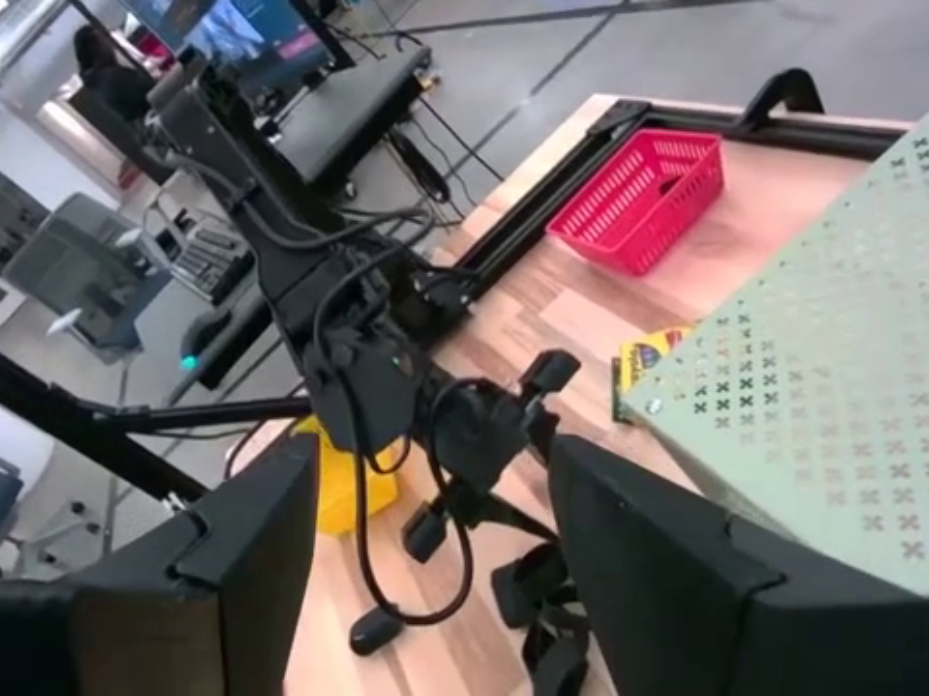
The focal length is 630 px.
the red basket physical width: 6.3 inches
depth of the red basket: 23.1 inches
